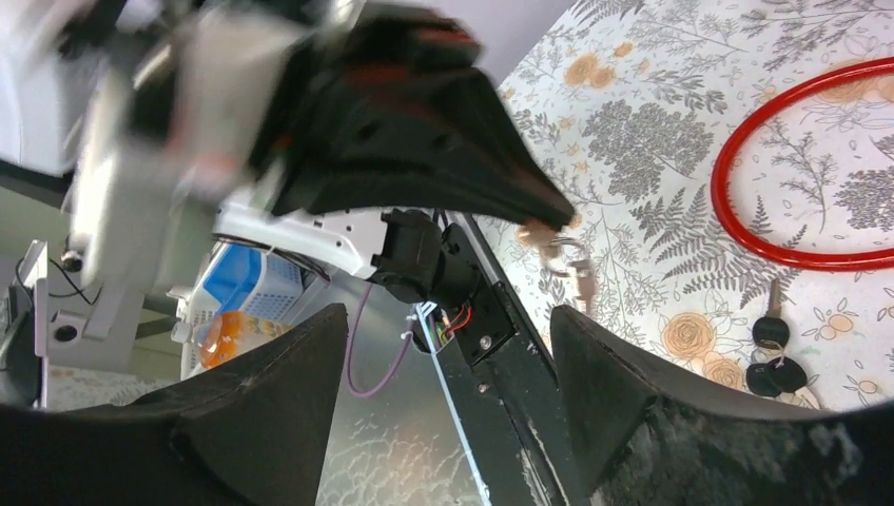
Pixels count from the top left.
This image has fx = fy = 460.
Q1. How far forward along the gripper's axis does the small key @ (x=771, y=327) sit relative to the gripper's fingertips? Use inches.
A1. 3.6 inches

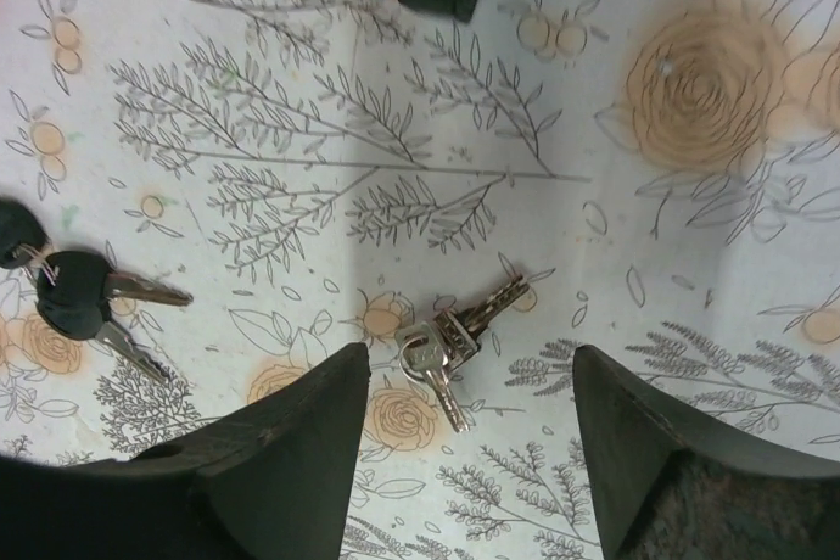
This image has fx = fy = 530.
Q2. How far forward along the gripper's axis does the small key @ (x=87, y=323) sit relative to the gripper's fingertips? Use inches.
A2. 1.4 inches

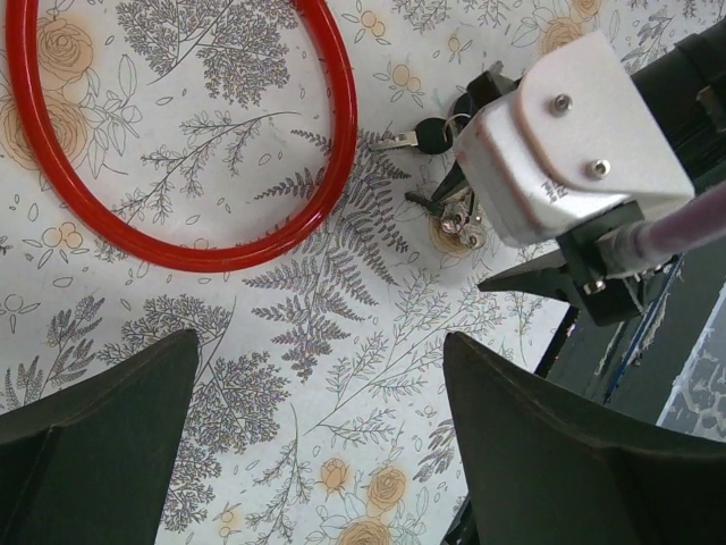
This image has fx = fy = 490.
Q3. How far forward along the gripper's axis does the key sit relative to the gripper's fingertips? Use inches.
A3. 6.8 inches

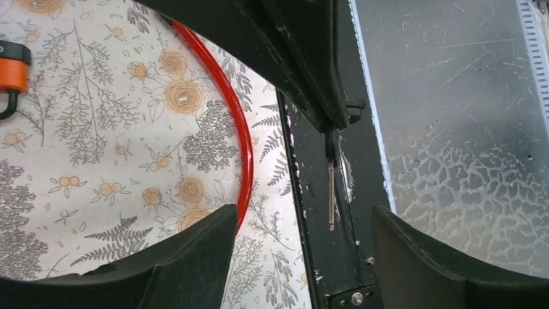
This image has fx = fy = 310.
Q4. How far forward along the gripper's axis does the orange padlock sit relative to the gripper's fingertips? Use inches.
A4. 7.4 inches

